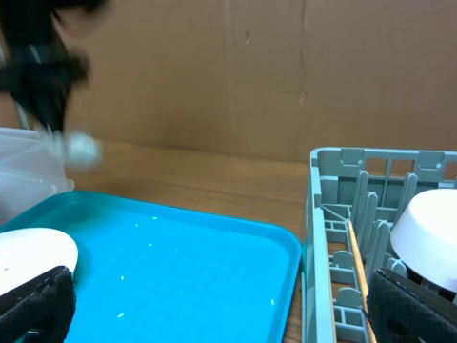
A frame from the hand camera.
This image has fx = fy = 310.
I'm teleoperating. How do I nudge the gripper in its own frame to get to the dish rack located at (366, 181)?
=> 182 mm to the right, then 103 mm down, then 276 mm forward
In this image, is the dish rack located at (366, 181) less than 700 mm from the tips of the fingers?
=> yes
